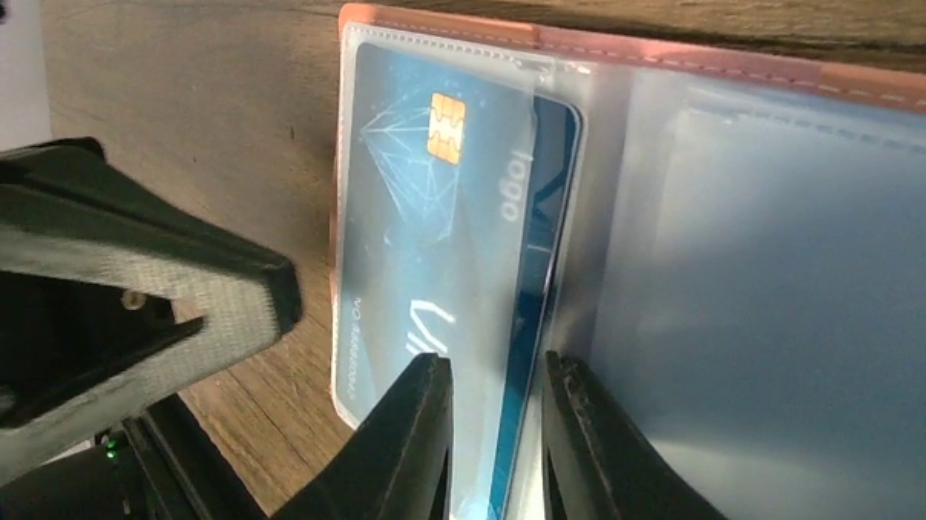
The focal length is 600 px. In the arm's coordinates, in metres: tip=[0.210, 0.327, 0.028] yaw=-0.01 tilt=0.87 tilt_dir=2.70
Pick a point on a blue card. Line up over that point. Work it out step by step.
Blue card: pixel (462, 158)
Going straight down, the gripper lands at: (519, 381)
Error right in the image ≈ -0.011 m
Error up in the image ≈ 0.037 m
Image right, in the arm's axes = (cos(yaw), sin(yaw)) = (cos(-0.01), sin(-0.01)) = (1.000, -0.010)
Image up, in the arm's axes = (-sin(yaw), cos(yaw)) = (0.010, 1.000)
Move = error right * image right + error up * image up = -0.011 * (1.000, -0.010) + 0.037 * (0.010, 1.000) = (-0.011, 0.037) m
Target = tip + move = (0.210, 0.327) + (-0.011, 0.037) = (0.199, 0.364) m
Length of the move = sqrt((-0.011)^2 + 0.037^2) = 0.039 m
Lined up before moving (within 0.02 m)? 0.039 >= 0.02, so no
